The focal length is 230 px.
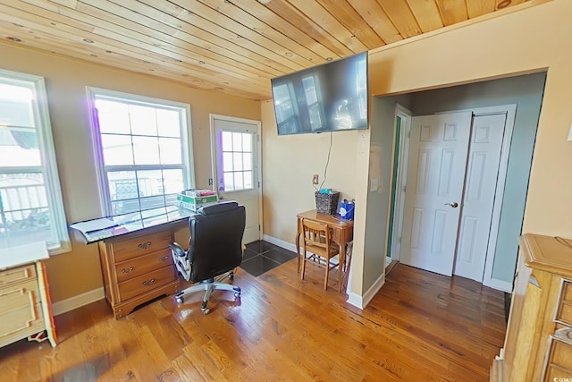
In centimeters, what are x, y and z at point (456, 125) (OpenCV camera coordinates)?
(190, -73, 257)

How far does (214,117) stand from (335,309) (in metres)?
2.70

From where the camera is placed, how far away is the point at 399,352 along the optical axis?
1.72 metres

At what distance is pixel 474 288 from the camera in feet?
8.28

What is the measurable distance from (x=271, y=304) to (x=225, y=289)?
49 centimetres

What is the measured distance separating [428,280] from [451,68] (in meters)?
2.27

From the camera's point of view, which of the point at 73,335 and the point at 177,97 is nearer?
the point at 73,335

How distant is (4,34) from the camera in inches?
63.1

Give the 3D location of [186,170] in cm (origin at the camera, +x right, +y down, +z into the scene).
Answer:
(-126, -26, 291)

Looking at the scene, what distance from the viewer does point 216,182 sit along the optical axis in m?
3.23

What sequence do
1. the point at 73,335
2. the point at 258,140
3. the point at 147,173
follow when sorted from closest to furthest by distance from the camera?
1. the point at 73,335
2. the point at 147,173
3. the point at 258,140

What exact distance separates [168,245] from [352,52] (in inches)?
95.5

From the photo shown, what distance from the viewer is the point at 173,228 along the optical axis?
234 centimetres

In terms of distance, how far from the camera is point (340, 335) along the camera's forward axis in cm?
190

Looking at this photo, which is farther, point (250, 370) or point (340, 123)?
point (340, 123)

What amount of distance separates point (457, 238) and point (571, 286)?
74.7 inches

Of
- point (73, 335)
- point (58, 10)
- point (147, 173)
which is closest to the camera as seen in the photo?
point (58, 10)

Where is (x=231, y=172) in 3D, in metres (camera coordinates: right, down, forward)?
(-0.81, -0.28, 3.41)

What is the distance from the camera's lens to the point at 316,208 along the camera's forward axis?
115 inches

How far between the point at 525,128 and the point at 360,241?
195cm

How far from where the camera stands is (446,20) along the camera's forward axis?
143cm

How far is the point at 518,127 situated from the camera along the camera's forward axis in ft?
7.45
